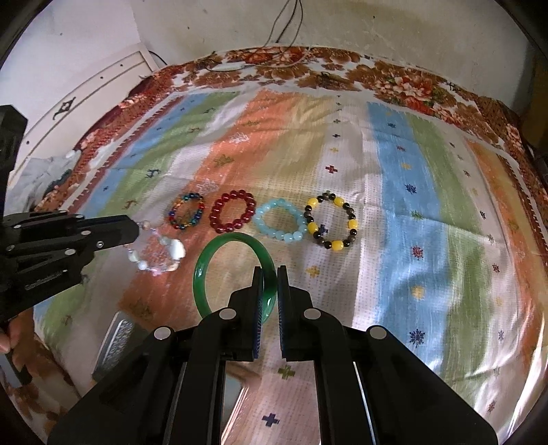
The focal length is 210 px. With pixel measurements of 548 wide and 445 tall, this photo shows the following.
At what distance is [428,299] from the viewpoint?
0.198 meters

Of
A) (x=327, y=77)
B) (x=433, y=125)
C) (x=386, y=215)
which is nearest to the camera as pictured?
(x=386, y=215)

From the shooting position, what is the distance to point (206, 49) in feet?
2.484

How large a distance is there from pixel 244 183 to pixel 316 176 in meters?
0.114

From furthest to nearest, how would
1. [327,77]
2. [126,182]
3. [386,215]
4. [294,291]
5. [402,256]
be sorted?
[327,77] > [126,182] > [386,215] > [402,256] > [294,291]

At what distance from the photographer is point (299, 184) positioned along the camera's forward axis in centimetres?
31.0

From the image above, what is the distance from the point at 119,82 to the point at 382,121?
1197 mm

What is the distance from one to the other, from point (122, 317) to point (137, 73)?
125.9 cm

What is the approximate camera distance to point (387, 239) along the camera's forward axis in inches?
9.75

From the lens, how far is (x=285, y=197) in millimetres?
301

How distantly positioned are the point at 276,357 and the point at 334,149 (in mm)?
337

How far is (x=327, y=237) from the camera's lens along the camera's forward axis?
260 millimetres

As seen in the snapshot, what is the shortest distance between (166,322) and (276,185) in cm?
24.5

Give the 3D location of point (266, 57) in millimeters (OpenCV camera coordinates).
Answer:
(-27, -716, 694)

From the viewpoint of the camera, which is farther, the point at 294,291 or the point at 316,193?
the point at 316,193

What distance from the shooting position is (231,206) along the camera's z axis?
30.0cm

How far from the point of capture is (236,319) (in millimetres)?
75

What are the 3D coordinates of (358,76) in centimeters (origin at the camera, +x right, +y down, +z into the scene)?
(30.1, -52.5, 56.9)

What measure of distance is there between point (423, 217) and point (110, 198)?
57.3 cm

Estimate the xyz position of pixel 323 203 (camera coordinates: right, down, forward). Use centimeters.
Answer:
(7.0, -2.9, 28.7)

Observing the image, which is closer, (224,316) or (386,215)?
(224,316)

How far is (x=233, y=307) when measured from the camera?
0.282ft

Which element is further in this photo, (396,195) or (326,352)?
(396,195)
